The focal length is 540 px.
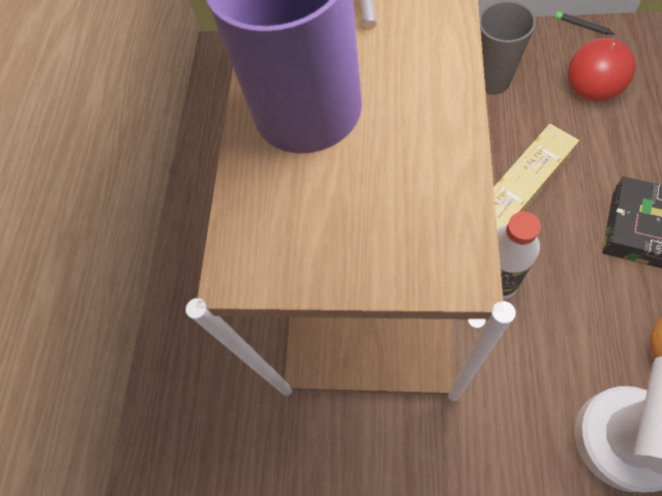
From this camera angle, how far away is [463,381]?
1.656 feet

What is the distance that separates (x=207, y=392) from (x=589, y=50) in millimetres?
649

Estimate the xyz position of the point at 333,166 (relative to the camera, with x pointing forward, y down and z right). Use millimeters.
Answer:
(381, -57, 2)

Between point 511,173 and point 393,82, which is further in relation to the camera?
point 511,173

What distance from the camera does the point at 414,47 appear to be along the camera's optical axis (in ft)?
1.37

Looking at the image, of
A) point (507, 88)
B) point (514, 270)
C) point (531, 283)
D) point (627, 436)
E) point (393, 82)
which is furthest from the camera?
point (507, 88)

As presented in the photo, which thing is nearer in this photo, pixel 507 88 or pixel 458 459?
pixel 458 459

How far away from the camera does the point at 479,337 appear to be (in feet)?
1.25

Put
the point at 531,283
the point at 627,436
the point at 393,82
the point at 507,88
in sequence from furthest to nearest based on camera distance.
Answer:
the point at 507,88 > the point at 531,283 > the point at 627,436 > the point at 393,82

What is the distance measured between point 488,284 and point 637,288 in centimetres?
40.7

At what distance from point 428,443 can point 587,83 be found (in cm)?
50.0

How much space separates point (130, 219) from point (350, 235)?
0.41 metres

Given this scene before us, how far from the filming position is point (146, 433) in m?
0.64

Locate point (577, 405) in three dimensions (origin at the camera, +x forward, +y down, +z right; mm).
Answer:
(597, 174, 272)

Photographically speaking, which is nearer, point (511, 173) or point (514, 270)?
point (514, 270)

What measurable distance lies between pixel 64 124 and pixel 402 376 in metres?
0.44

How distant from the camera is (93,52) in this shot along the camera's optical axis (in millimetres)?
585

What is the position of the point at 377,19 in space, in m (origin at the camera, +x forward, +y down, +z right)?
(0.433, -0.183, 0.037)

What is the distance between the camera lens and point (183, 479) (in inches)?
24.04

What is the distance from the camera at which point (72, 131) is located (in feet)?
1.80

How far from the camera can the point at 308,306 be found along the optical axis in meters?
0.34

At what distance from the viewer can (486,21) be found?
2.342ft

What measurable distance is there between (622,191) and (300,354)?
17.09 inches
